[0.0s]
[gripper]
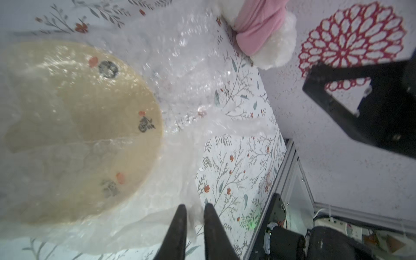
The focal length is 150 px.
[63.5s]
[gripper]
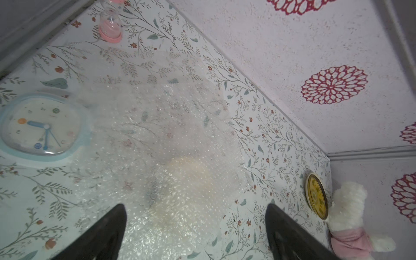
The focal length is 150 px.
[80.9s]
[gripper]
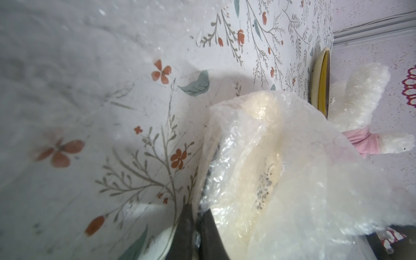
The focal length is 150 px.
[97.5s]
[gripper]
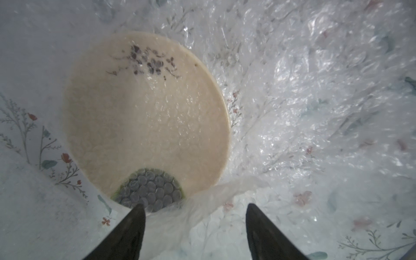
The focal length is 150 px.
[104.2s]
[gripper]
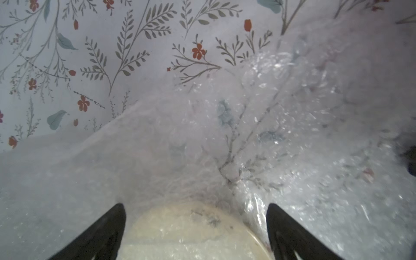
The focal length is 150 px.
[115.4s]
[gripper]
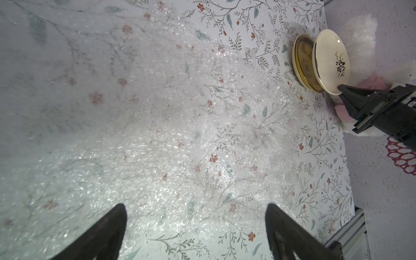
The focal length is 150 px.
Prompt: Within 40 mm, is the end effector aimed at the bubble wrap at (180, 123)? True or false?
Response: True.

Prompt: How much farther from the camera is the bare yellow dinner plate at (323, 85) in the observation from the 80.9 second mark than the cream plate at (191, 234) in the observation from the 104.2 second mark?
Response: 184 mm.

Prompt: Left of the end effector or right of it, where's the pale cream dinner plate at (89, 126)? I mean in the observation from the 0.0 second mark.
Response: Left.

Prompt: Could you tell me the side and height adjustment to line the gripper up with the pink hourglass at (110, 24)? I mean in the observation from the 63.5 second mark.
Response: Left 185 mm, up 133 mm.

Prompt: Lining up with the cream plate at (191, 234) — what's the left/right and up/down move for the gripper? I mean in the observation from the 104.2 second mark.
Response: Left 6 mm, down 66 mm.

